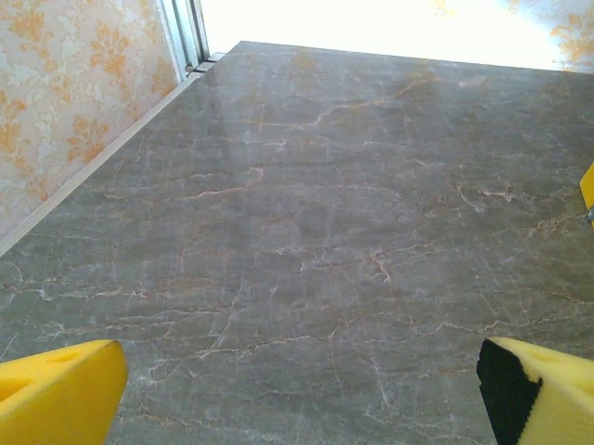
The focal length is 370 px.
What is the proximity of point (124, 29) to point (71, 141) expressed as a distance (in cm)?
13.3

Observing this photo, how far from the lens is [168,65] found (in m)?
0.450

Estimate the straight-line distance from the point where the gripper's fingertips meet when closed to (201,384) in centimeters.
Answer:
9.4

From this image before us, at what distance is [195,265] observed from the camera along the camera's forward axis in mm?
214

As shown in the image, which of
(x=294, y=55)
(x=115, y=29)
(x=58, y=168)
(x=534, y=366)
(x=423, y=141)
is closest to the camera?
(x=534, y=366)

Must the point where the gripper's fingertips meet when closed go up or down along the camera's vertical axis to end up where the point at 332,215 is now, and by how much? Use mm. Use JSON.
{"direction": "up", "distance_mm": 40}

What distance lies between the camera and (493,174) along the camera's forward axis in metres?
0.262

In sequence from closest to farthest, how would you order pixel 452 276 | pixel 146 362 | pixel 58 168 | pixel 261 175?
pixel 146 362 → pixel 452 276 → pixel 261 175 → pixel 58 168

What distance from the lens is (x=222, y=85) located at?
1.217 feet

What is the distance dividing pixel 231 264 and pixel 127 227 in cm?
7.9

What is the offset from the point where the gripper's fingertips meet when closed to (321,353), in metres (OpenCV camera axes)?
(0.013, 0.028, 0.082)

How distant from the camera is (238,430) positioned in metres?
0.153

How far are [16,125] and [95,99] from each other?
84 millimetres

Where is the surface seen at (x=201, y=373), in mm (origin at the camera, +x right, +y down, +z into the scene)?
(-43, 70, 171)

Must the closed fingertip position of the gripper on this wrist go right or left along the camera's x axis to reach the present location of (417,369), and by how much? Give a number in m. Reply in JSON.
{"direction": "right", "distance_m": 0.057}

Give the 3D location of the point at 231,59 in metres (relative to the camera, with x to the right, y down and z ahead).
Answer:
(-0.070, -0.187, 0.415)

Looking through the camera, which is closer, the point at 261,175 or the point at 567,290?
the point at 567,290

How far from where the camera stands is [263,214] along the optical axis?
0.241 m

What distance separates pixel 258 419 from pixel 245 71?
13.55 inches

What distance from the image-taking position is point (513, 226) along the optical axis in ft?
0.742

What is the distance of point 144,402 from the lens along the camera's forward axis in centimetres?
16.3

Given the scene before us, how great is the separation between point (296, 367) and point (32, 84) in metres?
0.308

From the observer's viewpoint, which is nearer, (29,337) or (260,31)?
(29,337)

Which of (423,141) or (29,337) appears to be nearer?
(29,337)

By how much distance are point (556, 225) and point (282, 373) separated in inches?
7.51

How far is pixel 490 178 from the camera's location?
0.258 m

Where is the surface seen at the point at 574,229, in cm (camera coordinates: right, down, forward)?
(17.4, 0.4, 22.3)
